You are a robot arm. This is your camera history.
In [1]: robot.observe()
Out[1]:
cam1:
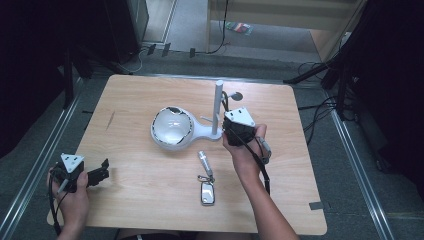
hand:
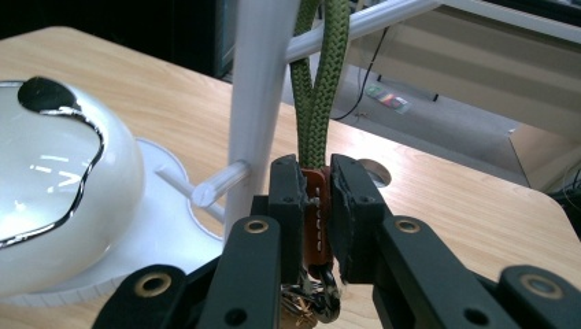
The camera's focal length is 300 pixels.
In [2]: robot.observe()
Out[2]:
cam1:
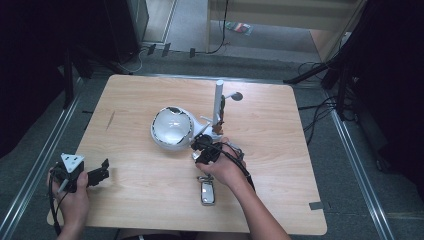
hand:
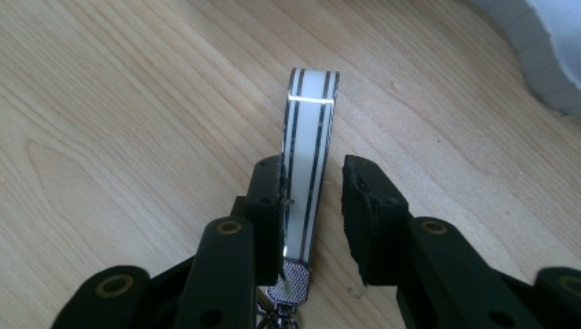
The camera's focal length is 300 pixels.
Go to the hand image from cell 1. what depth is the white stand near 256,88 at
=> about 0.111 metres
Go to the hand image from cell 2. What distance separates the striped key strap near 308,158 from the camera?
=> about 0.092 metres
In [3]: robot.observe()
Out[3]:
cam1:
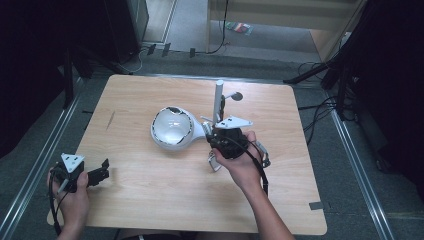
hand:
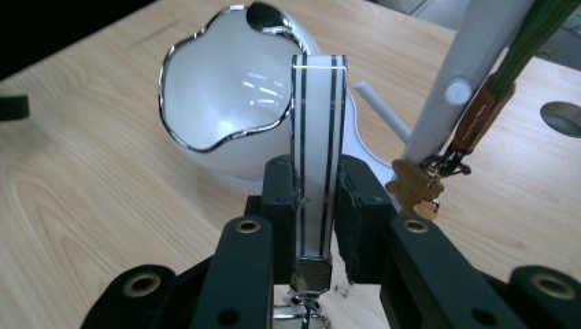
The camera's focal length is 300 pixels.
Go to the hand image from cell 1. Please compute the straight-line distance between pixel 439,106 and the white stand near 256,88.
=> about 2.242 metres
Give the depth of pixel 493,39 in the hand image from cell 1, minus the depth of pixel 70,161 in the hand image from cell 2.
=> 1.070 metres
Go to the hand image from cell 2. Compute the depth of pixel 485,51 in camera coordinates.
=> about 0.118 metres
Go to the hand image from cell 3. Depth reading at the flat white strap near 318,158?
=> about 0.091 metres
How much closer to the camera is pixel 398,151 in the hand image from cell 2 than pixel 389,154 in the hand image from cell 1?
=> 0.278 metres
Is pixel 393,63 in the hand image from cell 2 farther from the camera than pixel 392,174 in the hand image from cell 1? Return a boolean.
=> false
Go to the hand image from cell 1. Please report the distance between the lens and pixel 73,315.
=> about 0.197 metres
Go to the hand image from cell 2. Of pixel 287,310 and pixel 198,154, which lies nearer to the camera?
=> pixel 287,310
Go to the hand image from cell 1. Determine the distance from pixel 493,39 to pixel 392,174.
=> about 1.203 metres
